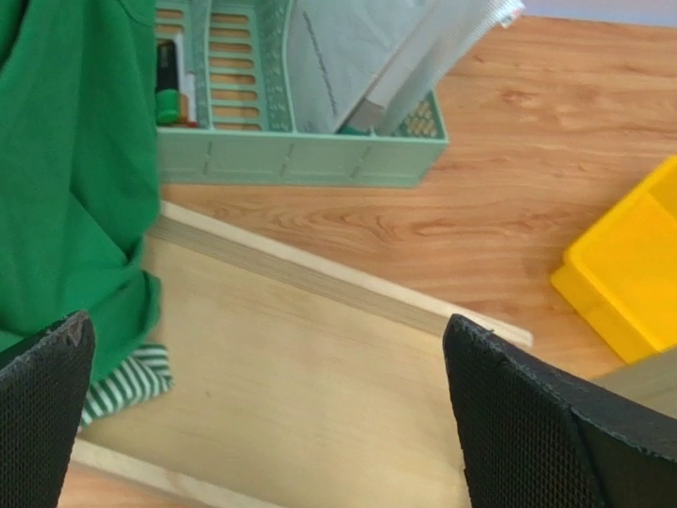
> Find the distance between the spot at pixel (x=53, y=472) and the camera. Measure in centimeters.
Roughly 11.6 centimeters.
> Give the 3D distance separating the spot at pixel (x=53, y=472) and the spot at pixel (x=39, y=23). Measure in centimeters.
Roughly 22.5 centimeters.
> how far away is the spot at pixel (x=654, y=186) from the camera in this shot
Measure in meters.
Roughly 0.781 meters.
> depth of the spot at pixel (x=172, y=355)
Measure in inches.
Roughly 21.4 inches.
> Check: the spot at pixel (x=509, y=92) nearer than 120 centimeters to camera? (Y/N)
Y.
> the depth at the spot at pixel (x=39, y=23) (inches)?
Roughly 10.4 inches.
